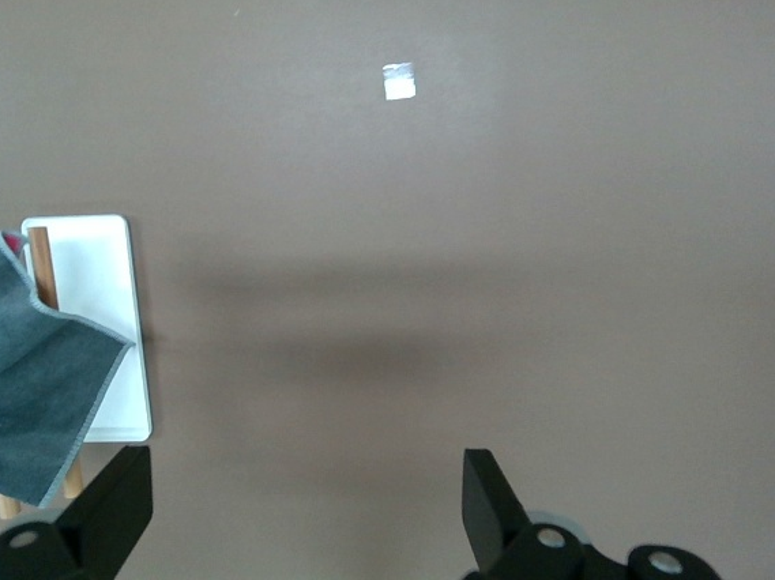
In the gripper's forward direction, the gap from the tips to the cloth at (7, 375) measures 0.25 m.
The remaining forward travel before the fingers are even with the narrow white tray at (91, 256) is 0.37 m.
With respect to the gripper tips, the lateral displacement of the cloth is 0.26 m to the left.
